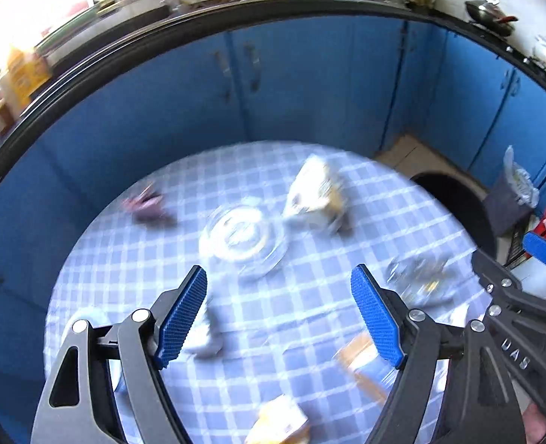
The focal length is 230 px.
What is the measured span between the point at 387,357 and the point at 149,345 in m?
0.08

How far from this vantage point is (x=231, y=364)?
0.17m

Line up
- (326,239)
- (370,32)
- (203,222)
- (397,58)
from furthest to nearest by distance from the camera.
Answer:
(397,58), (370,32), (203,222), (326,239)

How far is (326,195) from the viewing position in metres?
0.21

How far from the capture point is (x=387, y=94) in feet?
2.52

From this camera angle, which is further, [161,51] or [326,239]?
[161,51]

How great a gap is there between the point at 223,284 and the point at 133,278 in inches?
4.31

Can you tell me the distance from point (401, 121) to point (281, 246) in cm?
119.5

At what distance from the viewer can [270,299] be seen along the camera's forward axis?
201mm

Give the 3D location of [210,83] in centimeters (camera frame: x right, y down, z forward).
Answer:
(-11.6, -25.1, 35.7)

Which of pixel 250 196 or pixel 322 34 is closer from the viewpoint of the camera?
pixel 250 196

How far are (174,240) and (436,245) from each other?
0.29m

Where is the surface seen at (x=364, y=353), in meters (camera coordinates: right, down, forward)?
(0.074, 0.109, 0.158)

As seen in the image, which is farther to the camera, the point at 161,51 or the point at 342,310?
the point at 161,51

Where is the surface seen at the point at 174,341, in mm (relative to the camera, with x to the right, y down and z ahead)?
(-36, 44, 71)

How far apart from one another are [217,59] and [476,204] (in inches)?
21.96

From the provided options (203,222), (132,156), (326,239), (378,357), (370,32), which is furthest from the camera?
(370,32)

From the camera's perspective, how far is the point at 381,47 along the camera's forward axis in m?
0.55

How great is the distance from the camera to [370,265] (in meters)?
0.21

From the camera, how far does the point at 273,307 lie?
197 mm

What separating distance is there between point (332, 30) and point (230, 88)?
309 millimetres

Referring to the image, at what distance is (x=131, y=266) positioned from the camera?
0.746 feet

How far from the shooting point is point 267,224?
0.24 metres
